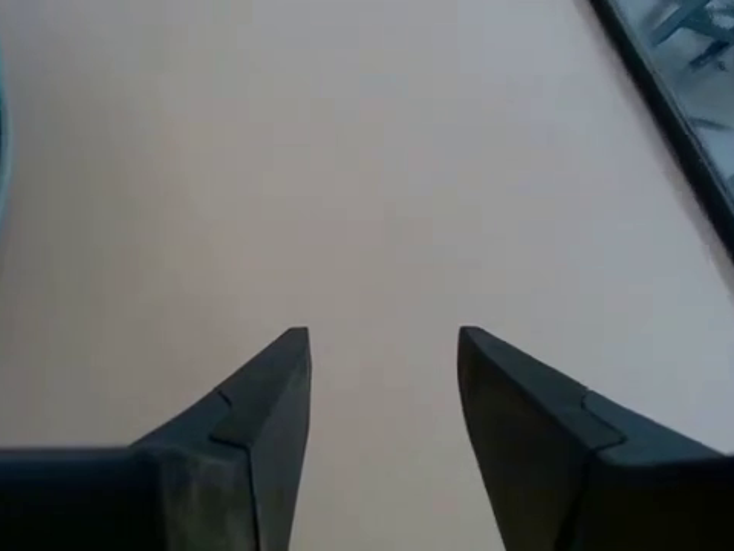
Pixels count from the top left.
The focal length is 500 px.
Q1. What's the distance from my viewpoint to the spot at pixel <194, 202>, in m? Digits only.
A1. 0.196

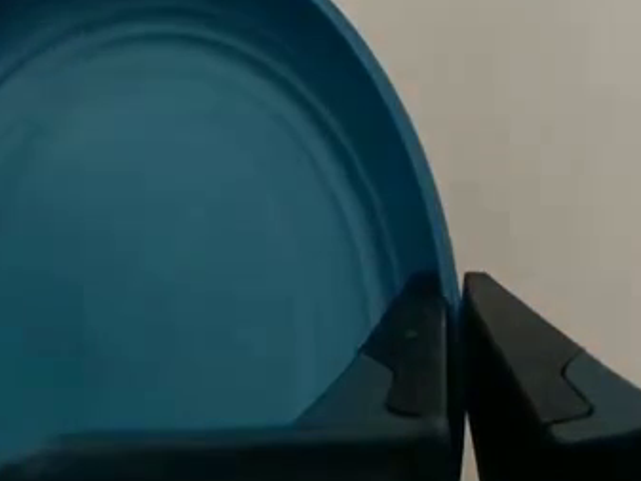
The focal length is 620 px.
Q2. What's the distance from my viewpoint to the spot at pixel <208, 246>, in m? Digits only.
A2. 0.142

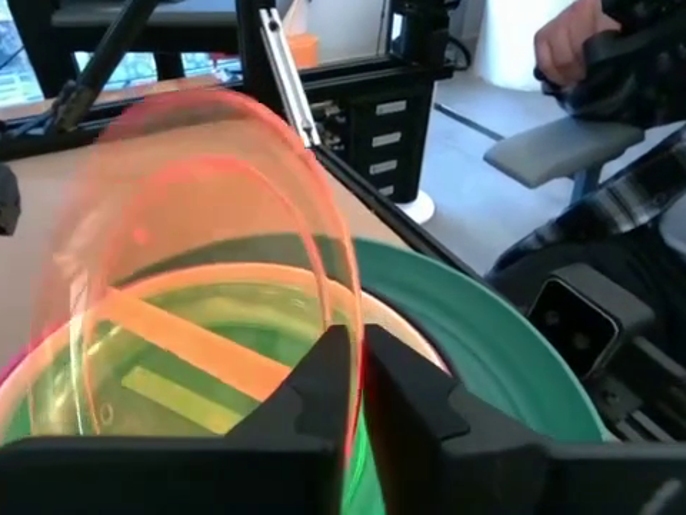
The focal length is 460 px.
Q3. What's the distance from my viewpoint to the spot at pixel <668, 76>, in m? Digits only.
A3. 0.503

